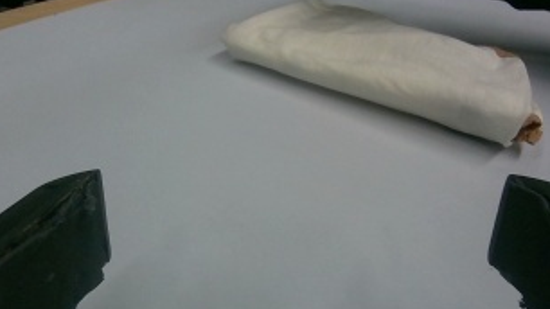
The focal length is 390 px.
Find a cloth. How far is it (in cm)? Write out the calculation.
Position in the image: (385, 69)
Edge pixels: (250, 17), (539, 110)
Size in the image = √((539 - 250)² + (110 - 17)²) = 304 px
Actual size ≈ 21.6 cm
Depth = focal length · actual size / size in the image = 390 · 21.6 / 304 = 27.7 cm
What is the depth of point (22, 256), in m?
0.061
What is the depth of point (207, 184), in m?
0.203
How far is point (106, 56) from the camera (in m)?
0.306
